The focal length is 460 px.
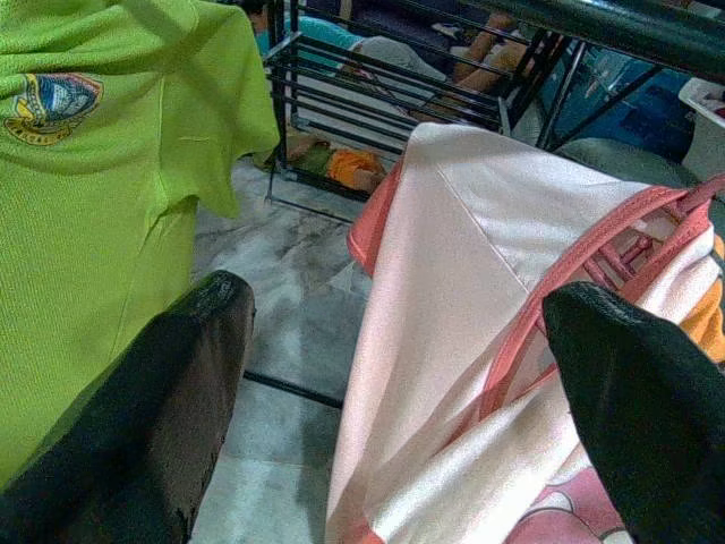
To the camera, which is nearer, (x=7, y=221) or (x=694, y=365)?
(x=694, y=365)

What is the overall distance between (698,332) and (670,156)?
927 mm

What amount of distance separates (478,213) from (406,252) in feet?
0.21

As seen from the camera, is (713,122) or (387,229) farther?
(713,122)

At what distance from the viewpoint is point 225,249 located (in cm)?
122.1

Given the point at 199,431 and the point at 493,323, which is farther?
the point at 493,323

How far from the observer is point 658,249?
0.819 ft

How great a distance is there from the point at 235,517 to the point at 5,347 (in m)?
0.62

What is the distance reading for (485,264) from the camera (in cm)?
30.9

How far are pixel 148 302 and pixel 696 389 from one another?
378 mm

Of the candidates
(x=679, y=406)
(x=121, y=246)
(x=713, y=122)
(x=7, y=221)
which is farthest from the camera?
(x=713, y=122)

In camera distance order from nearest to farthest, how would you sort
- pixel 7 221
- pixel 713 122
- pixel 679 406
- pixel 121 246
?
1. pixel 679 406
2. pixel 7 221
3. pixel 121 246
4. pixel 713 122

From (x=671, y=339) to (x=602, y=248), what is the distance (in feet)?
0.74

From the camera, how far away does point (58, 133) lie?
0.24m

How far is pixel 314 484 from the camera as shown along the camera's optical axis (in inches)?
32.37

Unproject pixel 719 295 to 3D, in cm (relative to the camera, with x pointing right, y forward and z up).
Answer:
(18.5, 23.6, -1.4)

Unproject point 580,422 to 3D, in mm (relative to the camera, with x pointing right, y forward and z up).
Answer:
(43, 89, -30)

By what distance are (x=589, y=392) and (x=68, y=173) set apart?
27.8cm

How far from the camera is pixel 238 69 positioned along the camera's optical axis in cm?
34.9

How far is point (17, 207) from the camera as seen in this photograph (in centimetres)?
23.6

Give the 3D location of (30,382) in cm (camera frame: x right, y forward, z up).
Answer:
(-19.9, 27.2, -6.8)

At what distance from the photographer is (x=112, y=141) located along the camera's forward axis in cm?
27.2

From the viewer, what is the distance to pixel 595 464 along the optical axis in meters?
0.09
